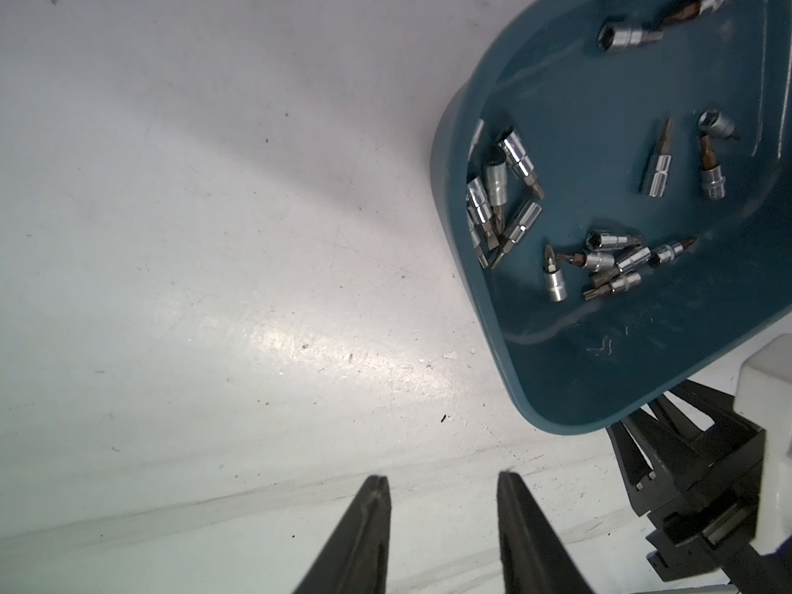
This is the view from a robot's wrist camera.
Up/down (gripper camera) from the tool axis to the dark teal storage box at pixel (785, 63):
up
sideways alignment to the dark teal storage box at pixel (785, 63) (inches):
right: 8.2
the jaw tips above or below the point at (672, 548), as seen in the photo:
above
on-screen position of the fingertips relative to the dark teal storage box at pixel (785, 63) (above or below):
below
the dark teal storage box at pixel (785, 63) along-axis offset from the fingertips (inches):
6.5
